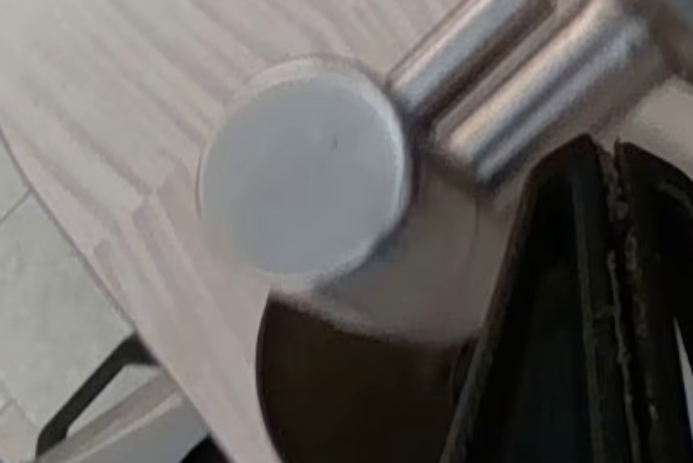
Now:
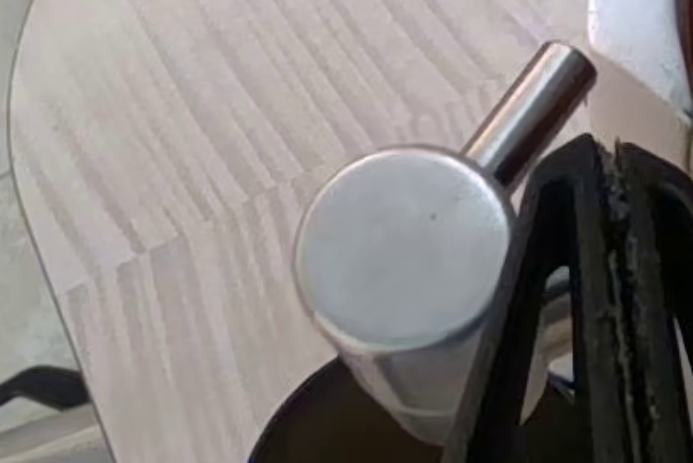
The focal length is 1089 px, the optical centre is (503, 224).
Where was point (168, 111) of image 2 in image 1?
[133, 53]
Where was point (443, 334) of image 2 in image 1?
moved
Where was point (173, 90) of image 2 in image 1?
[132, 32]
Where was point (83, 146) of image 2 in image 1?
[66, 111]
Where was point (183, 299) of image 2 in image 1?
[199, 228]
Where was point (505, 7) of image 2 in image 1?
out of view
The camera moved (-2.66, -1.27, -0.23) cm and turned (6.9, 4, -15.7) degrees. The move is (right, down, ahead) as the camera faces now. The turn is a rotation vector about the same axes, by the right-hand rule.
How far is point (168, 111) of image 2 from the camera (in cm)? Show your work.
Match in image 1: (133, 53)
Lens distortion: small
With the camera's turn undone = (133, 53) rotated by (-6.9, -4, 15.7) degrees = (97, 77)
Parallax in x = 97 - 168 = -71 px
Pixels from centre = 97 - 503 = -406 px
Depth = (focal length × move right - pixels from centre × move ahead) / parallax = (1089 × (-2.66) - (-406) × (-0.23)) / (-71) = (-2896.74 - 93.38) / (-71) = -2990.12 / (-71) = 42.1 cm
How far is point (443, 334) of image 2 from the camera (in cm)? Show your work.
Match in image 1: it moved, so can't triangulate
Estimated depth ≈ 11.4 cm
